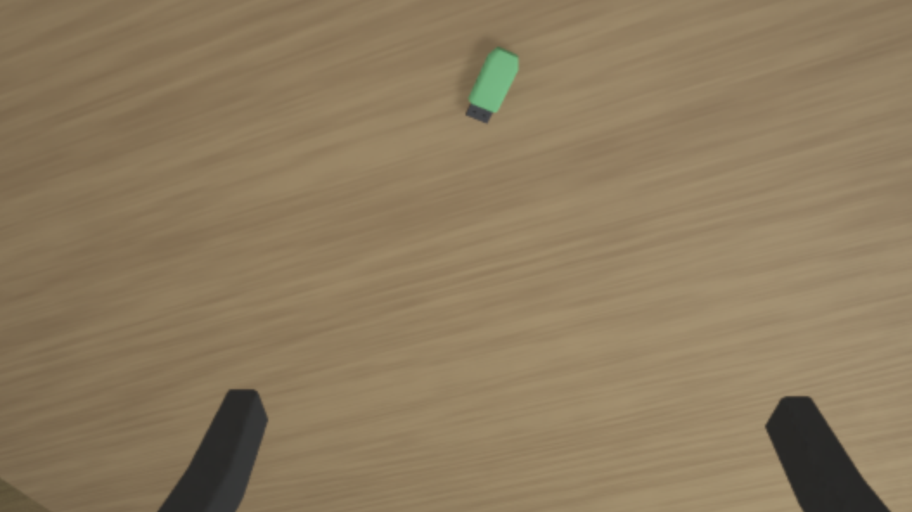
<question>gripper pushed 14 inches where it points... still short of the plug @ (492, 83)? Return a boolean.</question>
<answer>False</answer>
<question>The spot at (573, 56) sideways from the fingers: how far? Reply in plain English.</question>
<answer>Best guess: 1.8 inches to the right.</answer>
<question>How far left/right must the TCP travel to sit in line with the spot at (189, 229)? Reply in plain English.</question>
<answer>8.0 inches to the left, roughly.</answer>
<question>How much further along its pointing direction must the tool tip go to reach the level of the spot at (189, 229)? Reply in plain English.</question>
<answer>Something like 9.3 inches.</answer>
